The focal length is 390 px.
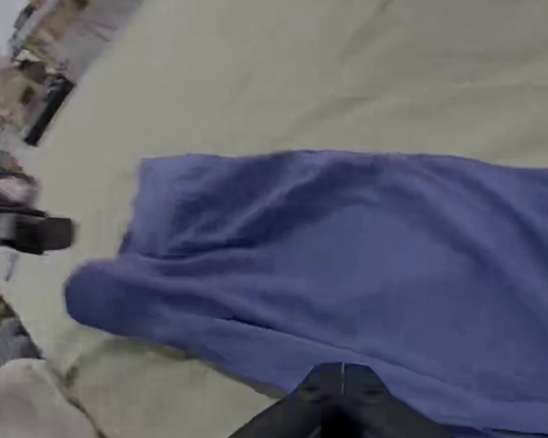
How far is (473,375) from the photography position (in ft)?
0.597

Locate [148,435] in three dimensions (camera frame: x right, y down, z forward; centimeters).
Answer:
(-11.8, 19.1, 30.3)

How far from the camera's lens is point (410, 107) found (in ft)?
0.968

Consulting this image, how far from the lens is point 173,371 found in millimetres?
316

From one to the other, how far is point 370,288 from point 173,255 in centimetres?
18.9

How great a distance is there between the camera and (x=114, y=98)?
29.68 inches

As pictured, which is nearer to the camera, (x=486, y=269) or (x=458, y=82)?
(x=486, y=269)

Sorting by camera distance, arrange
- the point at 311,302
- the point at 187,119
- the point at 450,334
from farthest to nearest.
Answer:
the point at 187,119
the point at 311,302
the point at 450,334

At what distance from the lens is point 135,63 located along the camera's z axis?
78.8cm

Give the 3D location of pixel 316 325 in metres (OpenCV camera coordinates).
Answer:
(0.028, 0.072, 0.254)

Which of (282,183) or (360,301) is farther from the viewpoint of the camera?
(282,183)

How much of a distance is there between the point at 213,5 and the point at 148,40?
0.754ft

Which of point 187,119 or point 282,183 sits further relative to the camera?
point 187,119

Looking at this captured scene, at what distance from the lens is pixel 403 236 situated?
0.805 feet

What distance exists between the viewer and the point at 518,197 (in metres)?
0.199

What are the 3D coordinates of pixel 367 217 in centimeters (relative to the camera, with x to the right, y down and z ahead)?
(6.6, -0.1, 26.8)

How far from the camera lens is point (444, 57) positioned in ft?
0.978

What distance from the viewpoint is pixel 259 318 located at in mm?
278

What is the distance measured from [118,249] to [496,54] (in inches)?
18.13

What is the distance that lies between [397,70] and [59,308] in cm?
52.9

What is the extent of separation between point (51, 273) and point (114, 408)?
0.322m

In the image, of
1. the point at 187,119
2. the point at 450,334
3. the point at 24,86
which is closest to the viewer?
the point at 450,334
